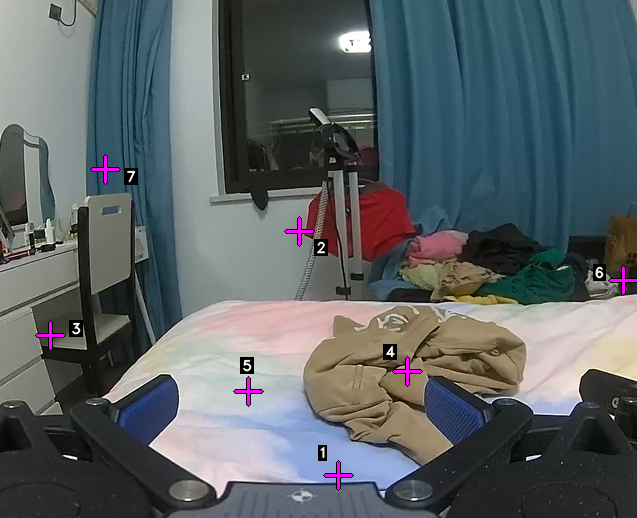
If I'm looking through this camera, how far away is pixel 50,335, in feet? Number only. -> 4.0
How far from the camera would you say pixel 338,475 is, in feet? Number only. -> 1.0
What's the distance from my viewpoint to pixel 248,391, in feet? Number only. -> 1.5
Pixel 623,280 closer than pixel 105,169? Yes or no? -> yes
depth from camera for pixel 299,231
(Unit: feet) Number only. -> 6.2
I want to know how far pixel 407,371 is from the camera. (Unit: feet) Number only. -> 1.4
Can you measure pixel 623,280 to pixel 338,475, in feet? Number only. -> 5.6
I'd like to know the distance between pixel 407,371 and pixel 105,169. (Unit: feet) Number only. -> 6.6
